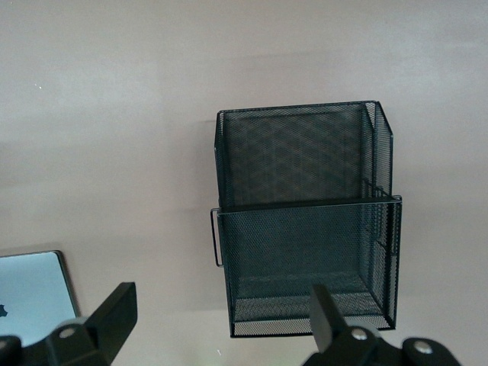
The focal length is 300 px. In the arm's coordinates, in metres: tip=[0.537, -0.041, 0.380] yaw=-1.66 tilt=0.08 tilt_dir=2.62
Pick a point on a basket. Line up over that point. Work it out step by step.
Basket: pixel (316, 149)
Spot straight below the gripper: (244, 177)
Error right in the picture ≈ 0.128 m
Error up in the picture ≈ 0.051 m
Picture right, in the arm's axes = (cos(yaw), sin(yaw)) = (cos(-1.66), sin(-1.66)) = (-0.089, -0.996)
Picture up, in the arm's axes = (-sin(yaw), cos(yaw)) = (0.996, -0.089)
Move = error right * picture right + error up * picture up = 0.128 * (-0.089, -0.996) + 0.051 * (0.996, -0.089) = (0.039, -0.132) m
New position = tip + move = (0.537, -0.041) + (0.039, -0.132) = (0.576, -0.173) m
Distance to move = sqrt(0.039^2 + (-0.132)^2) = 0.138 m
Already lined up (within 0.02 m)? 0.138 >= 0.02, so no
